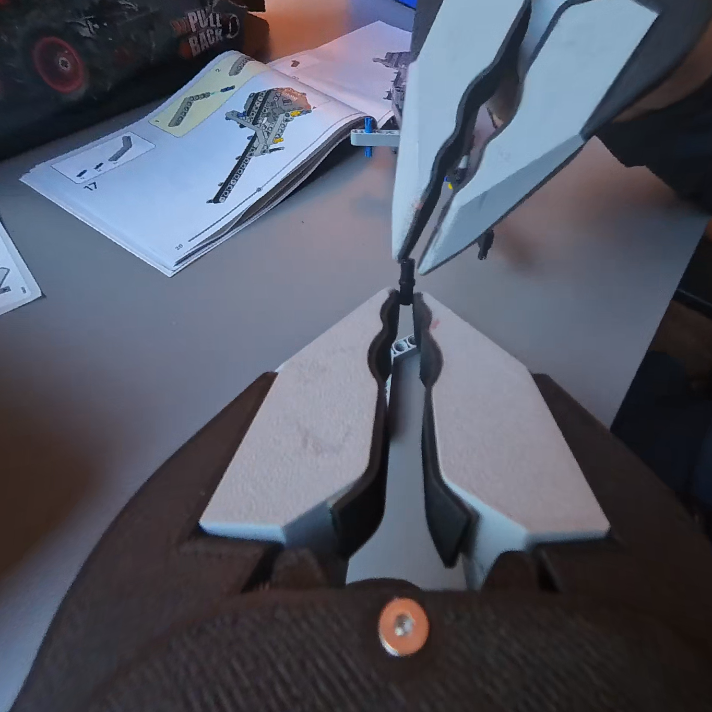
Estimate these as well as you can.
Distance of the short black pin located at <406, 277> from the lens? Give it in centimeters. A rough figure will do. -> It's 14 cm away.
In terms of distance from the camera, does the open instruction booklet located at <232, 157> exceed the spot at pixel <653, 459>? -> Yes.
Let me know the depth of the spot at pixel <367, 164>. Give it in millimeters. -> Somewhere near 295 mm.
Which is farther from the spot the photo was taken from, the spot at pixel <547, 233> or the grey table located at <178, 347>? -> The spot at pixel <547, 233> is deeper.
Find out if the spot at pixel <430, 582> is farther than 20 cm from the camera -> No.
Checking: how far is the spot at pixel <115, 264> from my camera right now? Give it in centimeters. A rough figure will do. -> It's about 24 cm away.
